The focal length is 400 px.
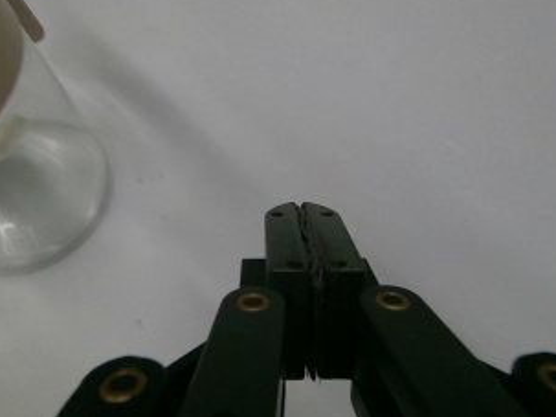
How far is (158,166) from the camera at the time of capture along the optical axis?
188 millimetres

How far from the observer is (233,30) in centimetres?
22.2

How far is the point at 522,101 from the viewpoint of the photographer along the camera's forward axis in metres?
0.21

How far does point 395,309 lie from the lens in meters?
0.07

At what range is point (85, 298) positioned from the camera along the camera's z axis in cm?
16.4

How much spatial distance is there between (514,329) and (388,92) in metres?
0.13

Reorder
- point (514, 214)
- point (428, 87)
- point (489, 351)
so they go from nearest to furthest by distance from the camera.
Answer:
point (489, 351) < point (514, 214) < point (428, 87)

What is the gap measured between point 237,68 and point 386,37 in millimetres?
86

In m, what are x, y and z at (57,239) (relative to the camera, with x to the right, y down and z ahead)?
(-0.097, 0.014, 0.172)

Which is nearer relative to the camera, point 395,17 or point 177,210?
point 177,210

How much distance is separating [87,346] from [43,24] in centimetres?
17.8

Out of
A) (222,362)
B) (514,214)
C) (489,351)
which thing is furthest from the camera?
(514,214)

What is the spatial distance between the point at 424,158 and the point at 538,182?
5.6cm

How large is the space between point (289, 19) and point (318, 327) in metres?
0.20

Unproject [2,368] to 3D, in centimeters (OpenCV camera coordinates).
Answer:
(-10.8, 6.3, 15.2)

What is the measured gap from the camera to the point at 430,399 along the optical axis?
50 mm

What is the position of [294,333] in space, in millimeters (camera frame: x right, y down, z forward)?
(3, 24, 77)

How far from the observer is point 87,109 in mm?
198

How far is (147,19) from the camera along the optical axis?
0.731ft

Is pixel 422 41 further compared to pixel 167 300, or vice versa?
pixel 422 41

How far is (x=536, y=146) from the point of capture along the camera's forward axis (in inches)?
8.02

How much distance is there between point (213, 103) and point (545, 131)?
0.560 ft
